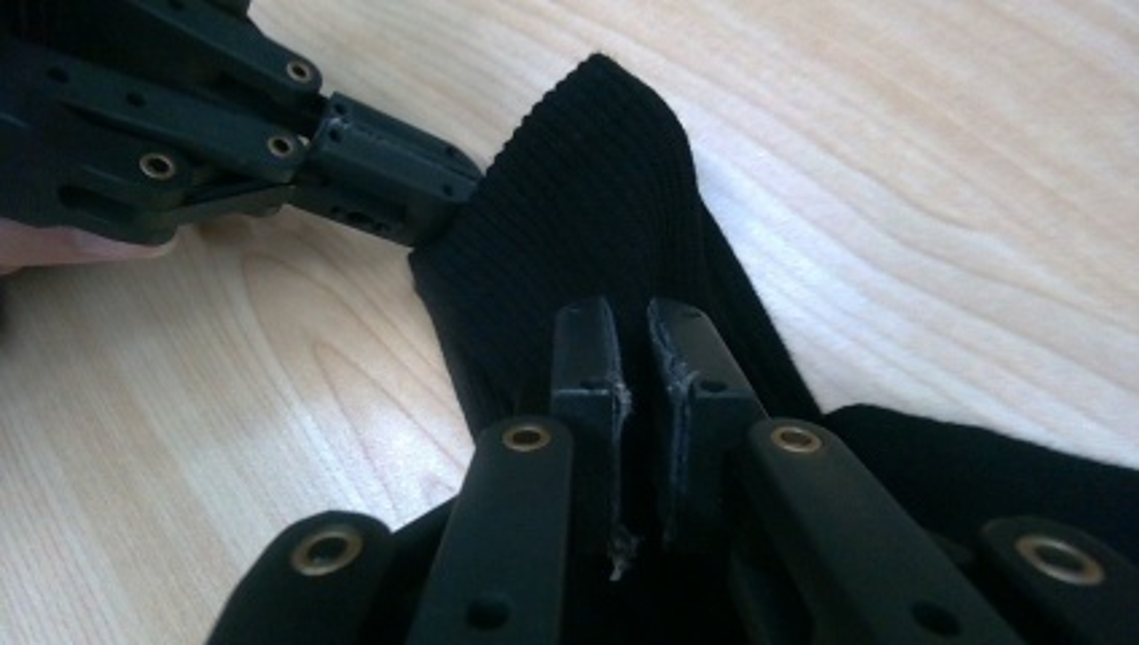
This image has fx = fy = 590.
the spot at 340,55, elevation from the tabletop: 0 centimeters
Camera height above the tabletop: 13 centimeters
